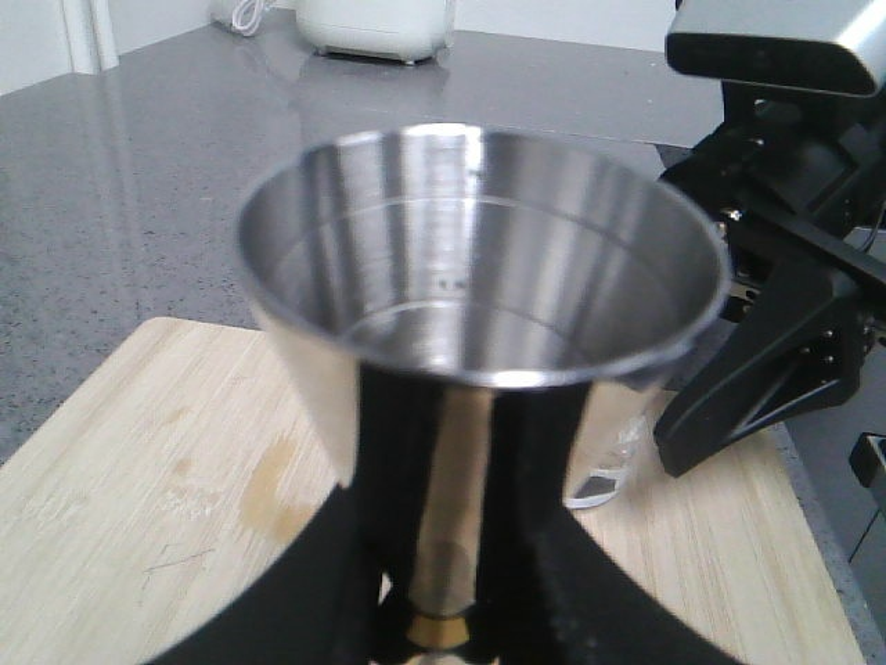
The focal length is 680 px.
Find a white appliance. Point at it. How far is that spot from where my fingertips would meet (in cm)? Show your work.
Where the fingertips would meet: at (441, 499), depth: about 11.6 cm
White appliance: at (374, 21), depth: about 89.2 cm
Ahead = object depth - fingertip depth = 89.2 - 11.6 = 77.6 cm
Right of the fingertips: about -9.0 cm
Down from the fingertips: about -40.1 cm
Total distance = sqrt(ahead^2 + right^2 + down^2) = sqrt(77.6^2 + (-9.0)^2 + (-40.1)^2) = 87.8 cm
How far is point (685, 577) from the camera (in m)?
0.221
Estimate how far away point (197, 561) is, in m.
0.211
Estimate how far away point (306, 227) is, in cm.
9.3
